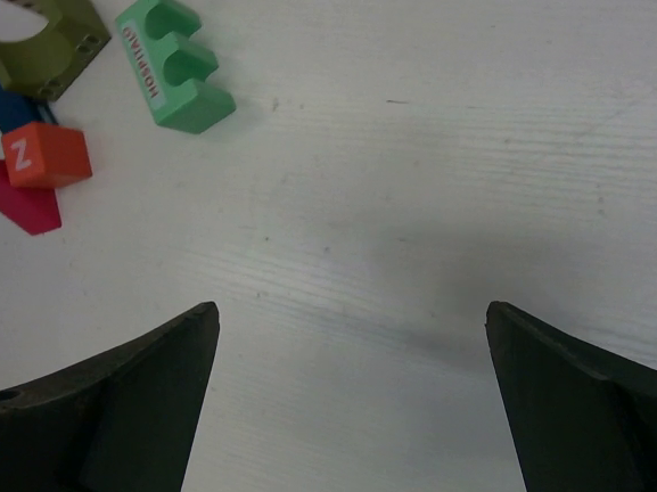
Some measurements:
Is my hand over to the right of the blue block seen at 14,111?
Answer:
yes
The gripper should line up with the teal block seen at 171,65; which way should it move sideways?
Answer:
left
